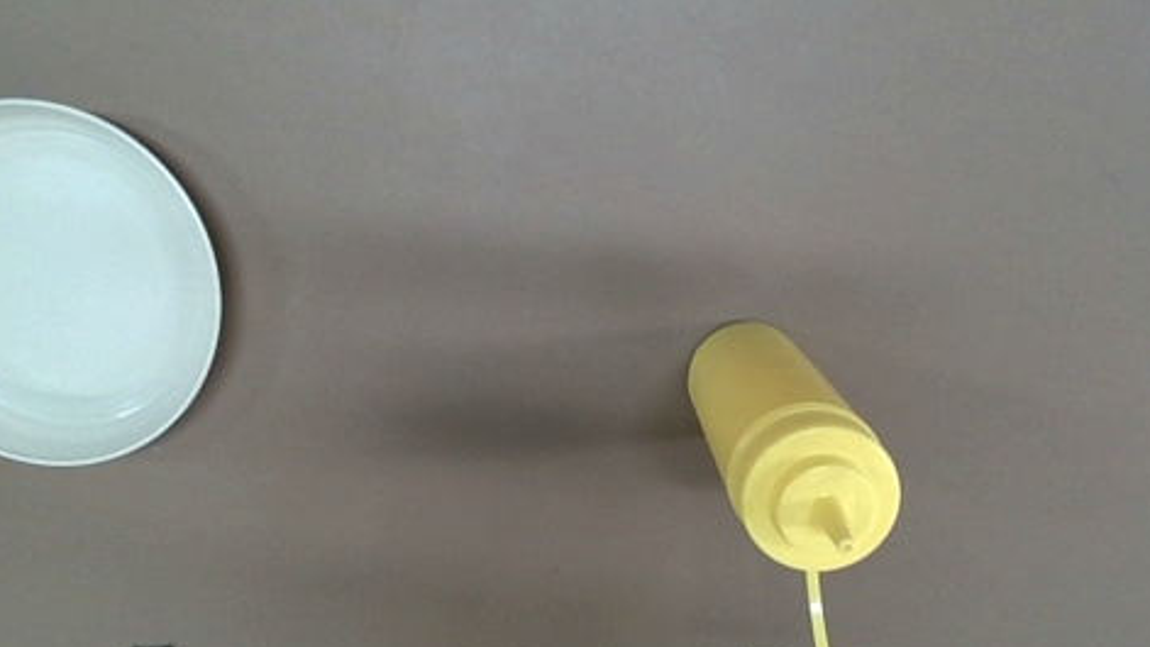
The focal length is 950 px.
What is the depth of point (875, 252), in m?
0.50
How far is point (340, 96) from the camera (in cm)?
49.4
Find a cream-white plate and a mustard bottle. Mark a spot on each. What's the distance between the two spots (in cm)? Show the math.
Cream-white plate: pixel (37, 281), depth ≈ 51.9 cm
Mustard bottle: pixel (792, 440), depth ≈ 36.0 cm
Difference across the image ≈ 37.8 cm
Depth difference = 51.9 - 36.0 = 15.9 cm
Total distance = √(difference across the image² + depth difference²) = √(37.8² + 15.9²) = 41.0 cm
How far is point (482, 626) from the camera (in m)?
0.56
